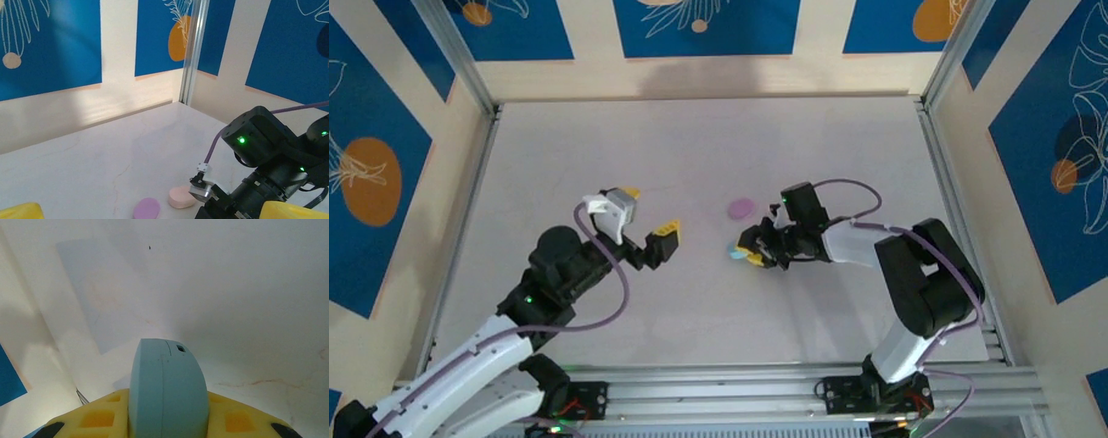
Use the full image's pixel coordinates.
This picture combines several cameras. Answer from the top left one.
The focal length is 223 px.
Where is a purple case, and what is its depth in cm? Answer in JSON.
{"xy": [147, 214], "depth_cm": 39.5}
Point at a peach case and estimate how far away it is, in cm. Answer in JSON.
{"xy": [180, 197], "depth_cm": 44.3}
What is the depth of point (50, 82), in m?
0.57
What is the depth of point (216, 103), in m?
0.88
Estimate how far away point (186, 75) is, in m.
0.92
